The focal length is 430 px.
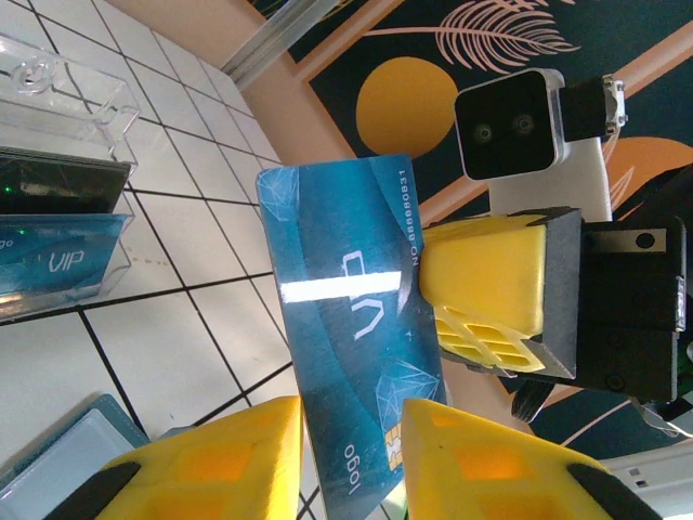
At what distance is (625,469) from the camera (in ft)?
1.211

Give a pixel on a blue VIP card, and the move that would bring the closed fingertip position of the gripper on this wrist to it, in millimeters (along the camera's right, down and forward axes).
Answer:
[54, 260], offset (-160, -35, 138)

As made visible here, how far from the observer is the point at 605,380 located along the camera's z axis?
0.499ft

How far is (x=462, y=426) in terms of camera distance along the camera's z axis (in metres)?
0.076

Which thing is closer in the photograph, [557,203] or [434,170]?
[557,203]

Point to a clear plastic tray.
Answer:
(59, 103)

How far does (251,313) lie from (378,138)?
458 mm

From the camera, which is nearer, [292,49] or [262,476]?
[262,476]

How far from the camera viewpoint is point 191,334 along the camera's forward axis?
33.4 centimetres

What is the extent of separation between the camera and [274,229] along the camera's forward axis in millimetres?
89

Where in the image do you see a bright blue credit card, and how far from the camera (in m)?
[347, 324], 0.101 m

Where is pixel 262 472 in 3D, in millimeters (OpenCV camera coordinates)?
(-12, 31, 62)

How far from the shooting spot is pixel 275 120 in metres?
0.814

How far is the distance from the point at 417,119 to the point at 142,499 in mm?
750

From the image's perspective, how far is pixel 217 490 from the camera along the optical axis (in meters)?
0.059

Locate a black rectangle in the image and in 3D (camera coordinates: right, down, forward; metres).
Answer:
(54, 184), at (-0.149, -0.040, 0.218)

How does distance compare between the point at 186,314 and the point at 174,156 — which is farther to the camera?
the point at 174,156

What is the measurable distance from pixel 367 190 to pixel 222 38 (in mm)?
762

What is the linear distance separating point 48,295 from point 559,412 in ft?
2.306

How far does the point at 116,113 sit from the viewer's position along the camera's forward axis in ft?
1.336

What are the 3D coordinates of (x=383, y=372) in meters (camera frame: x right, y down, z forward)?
(0.010, 0.028, 0.108)
